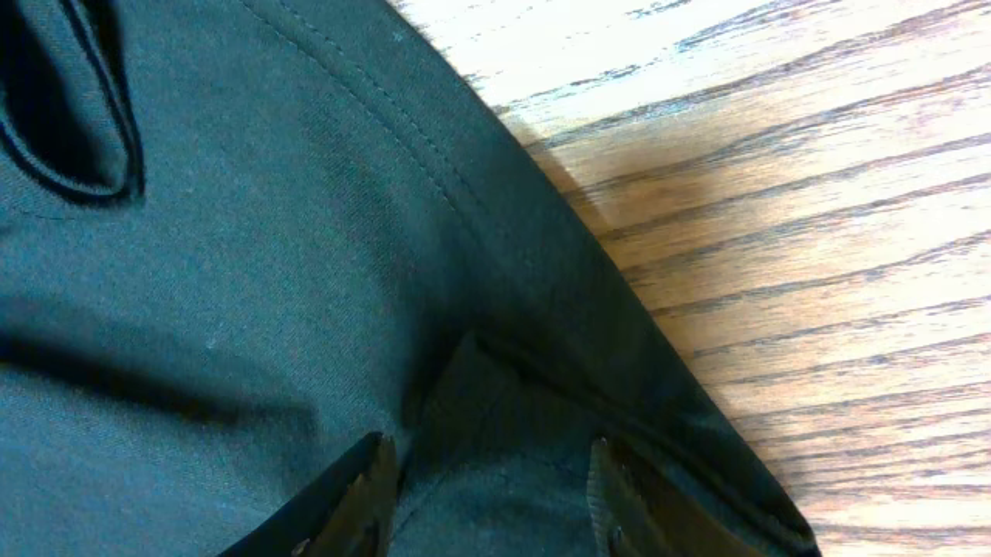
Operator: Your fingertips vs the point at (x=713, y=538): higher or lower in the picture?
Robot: higher
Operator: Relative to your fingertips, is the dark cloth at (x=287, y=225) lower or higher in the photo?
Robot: higher
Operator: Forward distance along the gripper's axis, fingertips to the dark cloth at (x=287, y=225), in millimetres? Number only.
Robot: 34
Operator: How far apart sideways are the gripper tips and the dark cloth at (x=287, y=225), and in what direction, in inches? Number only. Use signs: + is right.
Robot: -1.8
